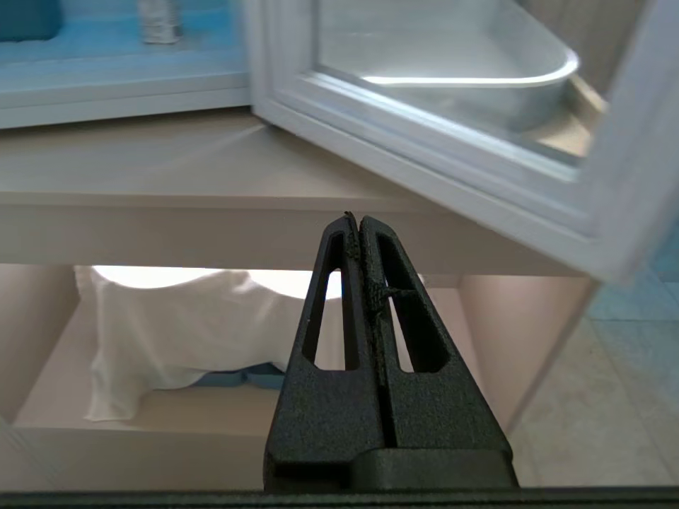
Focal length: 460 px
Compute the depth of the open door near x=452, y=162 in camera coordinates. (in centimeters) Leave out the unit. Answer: 35.0
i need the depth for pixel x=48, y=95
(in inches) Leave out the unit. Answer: 17.8
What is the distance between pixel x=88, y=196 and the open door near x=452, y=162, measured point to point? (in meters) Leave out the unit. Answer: 0.318
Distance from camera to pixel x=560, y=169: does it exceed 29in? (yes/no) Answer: No.
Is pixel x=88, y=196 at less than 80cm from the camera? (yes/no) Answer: Yes.
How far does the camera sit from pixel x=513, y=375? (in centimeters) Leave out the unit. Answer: 70.5
